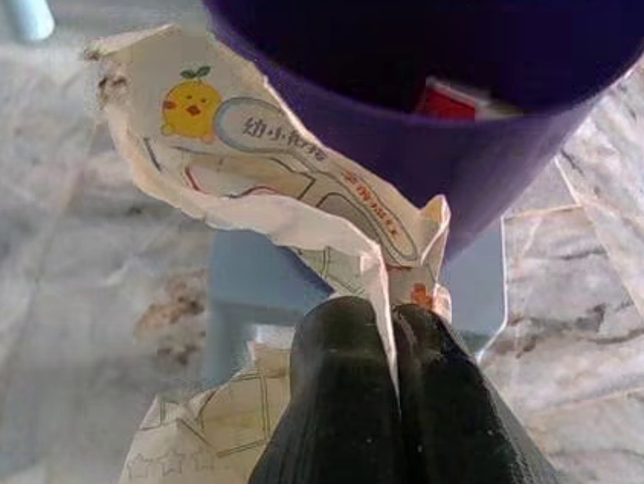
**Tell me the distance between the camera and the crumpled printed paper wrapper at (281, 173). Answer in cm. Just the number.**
11.8

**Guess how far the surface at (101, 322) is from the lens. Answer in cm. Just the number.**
88.9

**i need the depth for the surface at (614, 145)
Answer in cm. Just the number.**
113.9

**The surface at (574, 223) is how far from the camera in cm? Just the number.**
104.6

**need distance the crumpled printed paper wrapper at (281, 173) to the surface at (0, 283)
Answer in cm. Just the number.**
91.9

